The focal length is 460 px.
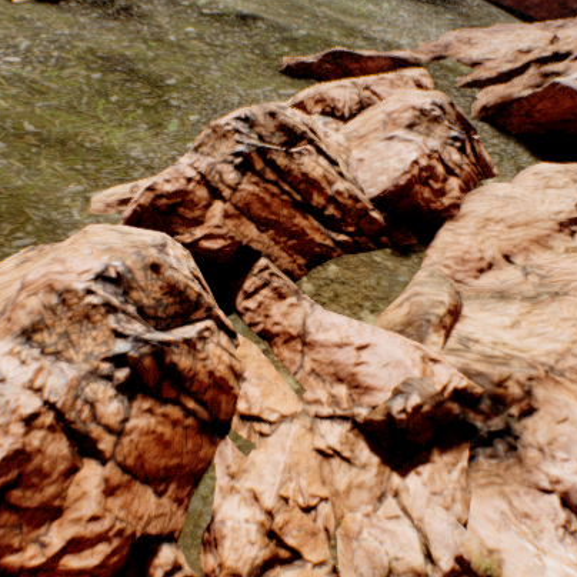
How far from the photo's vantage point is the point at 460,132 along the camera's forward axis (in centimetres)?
3596

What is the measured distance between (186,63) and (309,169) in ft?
90.2

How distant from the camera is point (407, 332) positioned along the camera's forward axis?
24.4 metres

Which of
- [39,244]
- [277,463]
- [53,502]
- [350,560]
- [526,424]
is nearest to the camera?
[53,502]

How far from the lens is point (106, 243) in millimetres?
21463

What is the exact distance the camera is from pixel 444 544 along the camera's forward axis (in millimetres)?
17663

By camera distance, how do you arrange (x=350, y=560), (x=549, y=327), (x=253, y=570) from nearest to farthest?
1. (x=253, y=570)
2. (x=350, y=560)
3. (x=549, y=327)

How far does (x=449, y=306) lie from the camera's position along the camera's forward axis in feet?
84.0

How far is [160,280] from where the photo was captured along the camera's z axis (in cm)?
2112

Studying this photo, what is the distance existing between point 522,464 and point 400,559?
22.3ft

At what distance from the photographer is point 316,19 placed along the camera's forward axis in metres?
62.9

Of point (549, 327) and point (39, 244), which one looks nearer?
point (549, 327)

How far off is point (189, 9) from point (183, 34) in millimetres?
7278

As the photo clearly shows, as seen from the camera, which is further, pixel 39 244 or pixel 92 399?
pixel 39 244

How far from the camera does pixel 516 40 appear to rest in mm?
59417

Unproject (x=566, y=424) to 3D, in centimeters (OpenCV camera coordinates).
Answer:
(1237, 603, 2073)

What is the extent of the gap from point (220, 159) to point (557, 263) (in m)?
22.7

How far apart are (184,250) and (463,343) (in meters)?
16.0

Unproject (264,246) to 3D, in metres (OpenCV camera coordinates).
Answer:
(-1.44, -2.60, 27.68)

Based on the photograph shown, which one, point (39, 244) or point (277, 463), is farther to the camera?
point (39, 244)

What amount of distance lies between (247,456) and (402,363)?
847 centimetres

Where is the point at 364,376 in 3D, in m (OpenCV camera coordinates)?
(3.70, 4.22, 22.43)

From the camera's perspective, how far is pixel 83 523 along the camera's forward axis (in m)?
15.2
